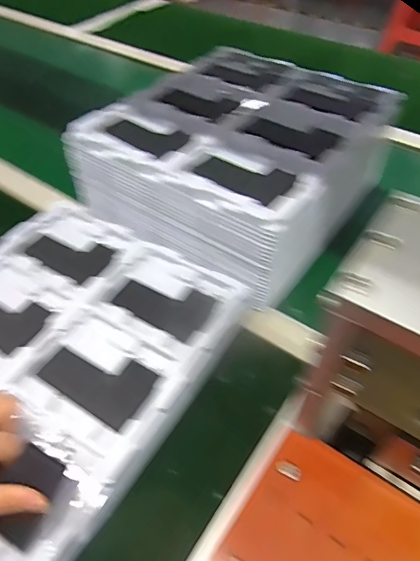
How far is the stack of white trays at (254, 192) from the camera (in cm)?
53.1
